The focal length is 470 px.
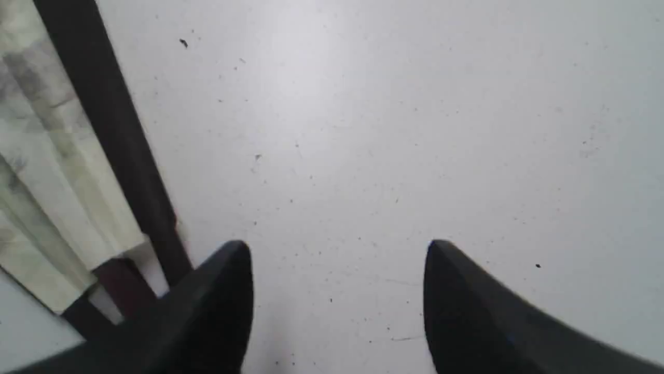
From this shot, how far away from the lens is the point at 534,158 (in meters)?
0.188

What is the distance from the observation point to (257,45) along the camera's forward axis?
194mm

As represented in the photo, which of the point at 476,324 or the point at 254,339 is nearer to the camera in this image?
the point at 476,324

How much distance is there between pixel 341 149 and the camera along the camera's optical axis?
0.189m

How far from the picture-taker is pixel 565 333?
7.3cm

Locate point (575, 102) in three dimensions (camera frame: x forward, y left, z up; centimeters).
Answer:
(19.4, -9.7, 2.4)

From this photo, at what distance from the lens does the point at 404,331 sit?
0.179 m

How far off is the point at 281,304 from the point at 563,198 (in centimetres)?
11.7

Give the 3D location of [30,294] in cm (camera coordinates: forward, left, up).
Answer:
(18.0, 11.6, -5.1)

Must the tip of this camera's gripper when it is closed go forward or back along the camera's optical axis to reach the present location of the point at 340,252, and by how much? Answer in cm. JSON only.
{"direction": "forward", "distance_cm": 6.3}

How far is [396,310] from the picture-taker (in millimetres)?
181

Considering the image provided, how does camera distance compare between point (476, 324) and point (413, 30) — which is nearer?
point (476, 324)

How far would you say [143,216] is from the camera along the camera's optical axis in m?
0.182

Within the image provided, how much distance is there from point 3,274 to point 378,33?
174mm

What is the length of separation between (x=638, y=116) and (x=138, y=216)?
0.669 feet

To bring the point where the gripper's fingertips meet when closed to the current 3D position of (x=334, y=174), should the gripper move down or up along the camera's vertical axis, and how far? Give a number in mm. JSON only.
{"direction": "up", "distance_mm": 24}

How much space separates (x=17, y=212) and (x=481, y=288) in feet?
0.582

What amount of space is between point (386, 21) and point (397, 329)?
0.123 meters

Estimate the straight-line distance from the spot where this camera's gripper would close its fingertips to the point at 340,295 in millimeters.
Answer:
65

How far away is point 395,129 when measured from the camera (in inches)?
7.50

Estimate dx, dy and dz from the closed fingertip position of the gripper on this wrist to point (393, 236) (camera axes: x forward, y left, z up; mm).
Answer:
(64, -22, 0)

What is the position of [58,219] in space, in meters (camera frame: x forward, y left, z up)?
(0.183, 0.107, -0.023)

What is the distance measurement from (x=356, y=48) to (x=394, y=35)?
0.056ft

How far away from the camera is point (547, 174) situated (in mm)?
187

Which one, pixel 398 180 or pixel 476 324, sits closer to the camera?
pixel 476 324
